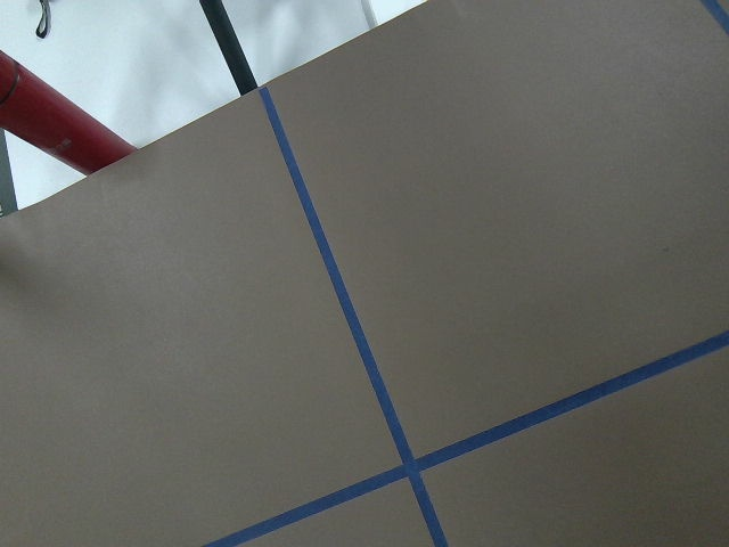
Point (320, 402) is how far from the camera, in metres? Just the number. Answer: 0.460
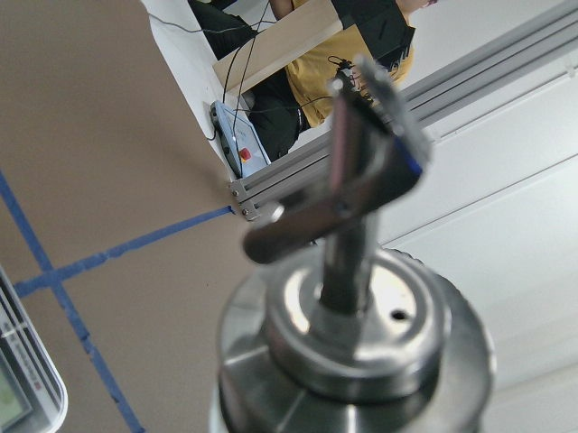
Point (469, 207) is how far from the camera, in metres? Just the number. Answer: 2.385
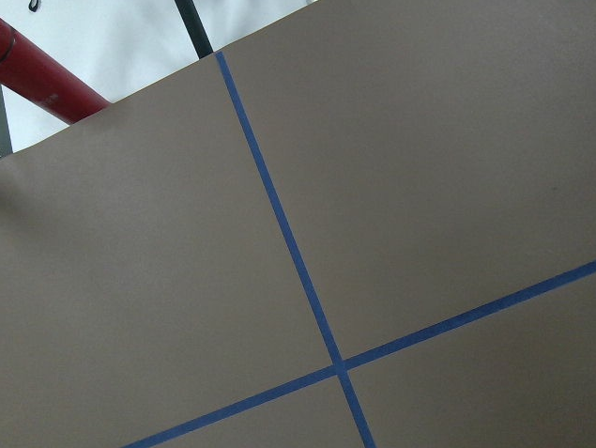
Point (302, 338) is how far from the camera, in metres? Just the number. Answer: 0.441
